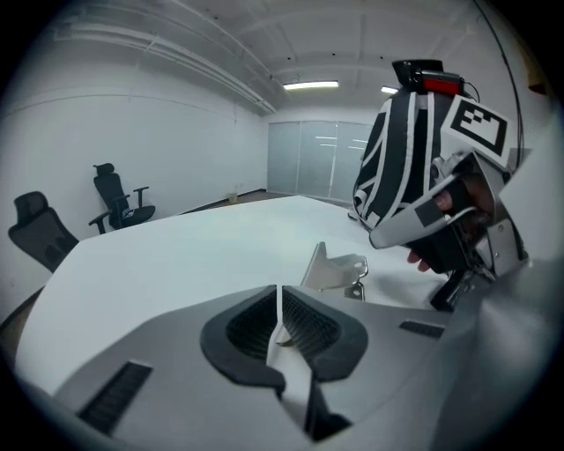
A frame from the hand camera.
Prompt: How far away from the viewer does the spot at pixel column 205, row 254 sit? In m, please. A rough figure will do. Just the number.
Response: 0.22

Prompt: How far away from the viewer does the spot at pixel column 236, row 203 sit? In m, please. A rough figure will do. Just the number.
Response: 3.29

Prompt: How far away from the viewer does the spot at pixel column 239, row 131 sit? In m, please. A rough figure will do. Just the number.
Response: 3.08

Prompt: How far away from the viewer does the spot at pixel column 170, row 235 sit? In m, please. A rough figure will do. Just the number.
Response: 0.26

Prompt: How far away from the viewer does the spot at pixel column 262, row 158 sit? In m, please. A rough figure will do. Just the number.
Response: 4.39

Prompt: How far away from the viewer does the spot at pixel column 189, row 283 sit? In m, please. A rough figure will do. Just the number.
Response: 0.16

